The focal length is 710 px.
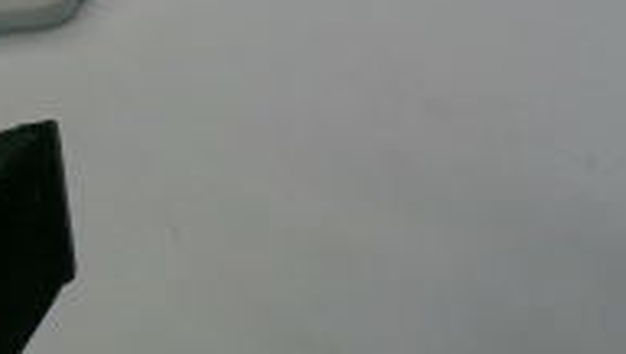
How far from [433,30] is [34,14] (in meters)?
0.147

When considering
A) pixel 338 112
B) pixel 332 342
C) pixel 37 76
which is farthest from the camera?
pixel 37 76

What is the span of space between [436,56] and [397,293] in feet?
0.308

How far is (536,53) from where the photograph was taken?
0.229 m

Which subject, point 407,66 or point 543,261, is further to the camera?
point 407,66

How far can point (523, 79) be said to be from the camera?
220mm

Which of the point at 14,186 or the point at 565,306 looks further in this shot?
the point at 565,306

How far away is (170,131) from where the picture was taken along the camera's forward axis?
0.218m

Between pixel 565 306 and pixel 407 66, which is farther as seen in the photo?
pixel 407 66

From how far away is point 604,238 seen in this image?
17.6 cm

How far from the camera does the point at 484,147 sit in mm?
202

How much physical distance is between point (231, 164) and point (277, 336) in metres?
0.058

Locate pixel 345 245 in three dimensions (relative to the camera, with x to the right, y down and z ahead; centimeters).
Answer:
(0.8, 1.7, 18.2)

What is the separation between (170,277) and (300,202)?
0.128ft

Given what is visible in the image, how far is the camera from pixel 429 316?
0.545 feet

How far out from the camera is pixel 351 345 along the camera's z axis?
16.3cm

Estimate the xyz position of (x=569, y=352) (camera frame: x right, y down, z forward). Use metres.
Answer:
(0.056, 0.038, 0.157)

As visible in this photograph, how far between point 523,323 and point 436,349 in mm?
21

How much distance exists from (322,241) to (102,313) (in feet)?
0.185

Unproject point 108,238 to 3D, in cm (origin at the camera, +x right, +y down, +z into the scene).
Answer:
(-5.4, 1.6, 19.1)

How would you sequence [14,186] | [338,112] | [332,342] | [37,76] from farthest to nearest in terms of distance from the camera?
[37,76] > [338,112] > [332,342] > [14,186]

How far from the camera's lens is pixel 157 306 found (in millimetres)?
175

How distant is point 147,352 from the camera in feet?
0.549
